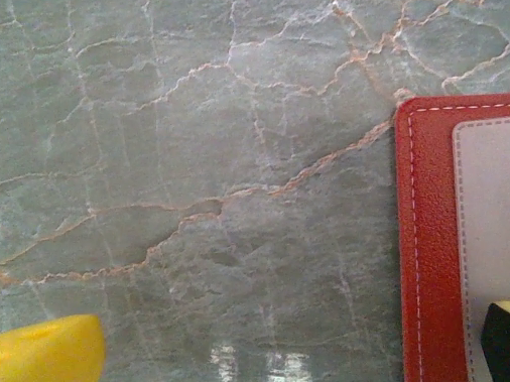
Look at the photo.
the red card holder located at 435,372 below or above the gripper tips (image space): Below.
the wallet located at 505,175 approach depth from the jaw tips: 2.0 centimeters.
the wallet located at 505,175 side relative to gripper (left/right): Right.
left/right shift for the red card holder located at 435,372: Right by 3.7 centimeters.
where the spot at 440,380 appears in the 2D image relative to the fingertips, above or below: Below.
